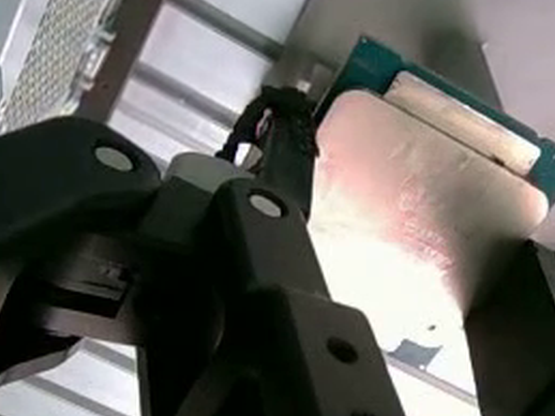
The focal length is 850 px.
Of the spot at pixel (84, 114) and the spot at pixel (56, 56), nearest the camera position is the spot at pixel (56, 56).
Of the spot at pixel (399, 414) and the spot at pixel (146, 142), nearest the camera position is the spot at pixel (399, 414).
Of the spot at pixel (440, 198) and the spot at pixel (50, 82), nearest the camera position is the spot at pixel (440, 198).
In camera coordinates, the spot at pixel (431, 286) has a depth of 6 inches.
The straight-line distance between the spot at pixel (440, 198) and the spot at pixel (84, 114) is 11 inches.
